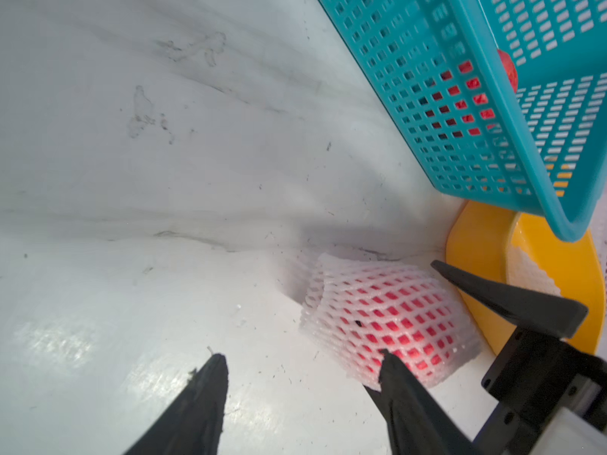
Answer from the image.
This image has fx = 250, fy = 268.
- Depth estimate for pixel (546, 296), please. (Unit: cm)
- Its depth is about 14.5 centimeters.
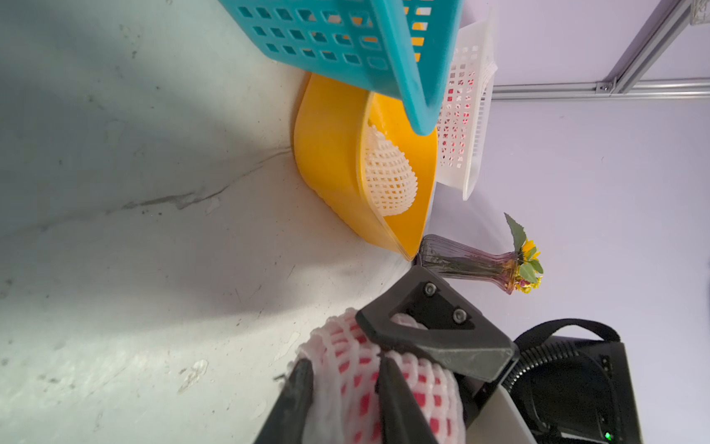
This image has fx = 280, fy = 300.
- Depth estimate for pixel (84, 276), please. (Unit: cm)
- Its depth is about 10.9 centimeters.
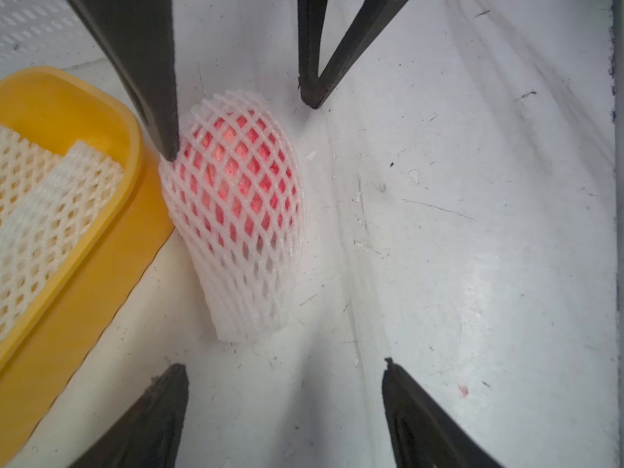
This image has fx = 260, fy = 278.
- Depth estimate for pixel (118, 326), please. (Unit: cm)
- Its depth is about 17.1 centimeters.
